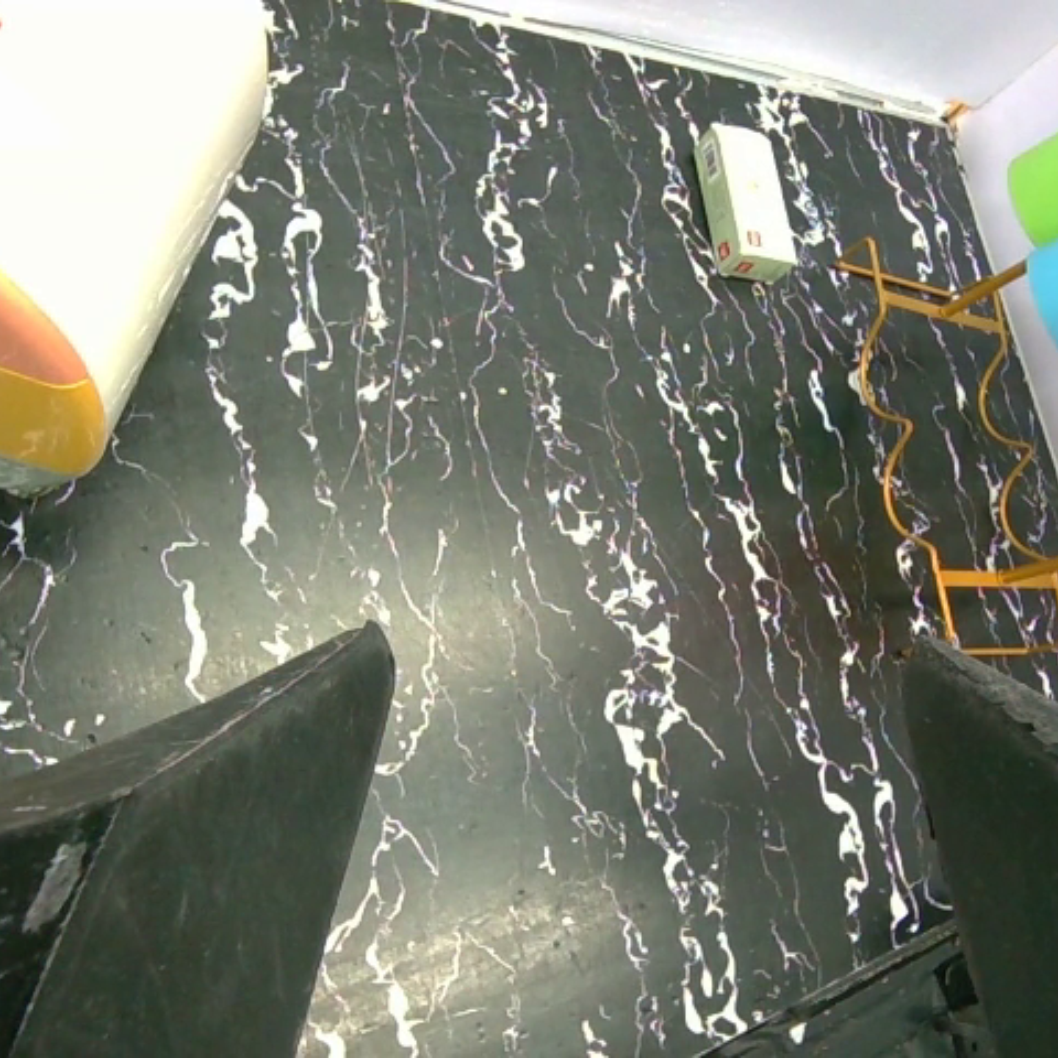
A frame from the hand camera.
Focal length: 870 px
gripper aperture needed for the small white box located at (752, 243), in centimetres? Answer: About 6.0 centimetres.
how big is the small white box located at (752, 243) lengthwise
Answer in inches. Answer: About 4.8 inches, I think.
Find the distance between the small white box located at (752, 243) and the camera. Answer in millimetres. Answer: 646 millimetres or so.
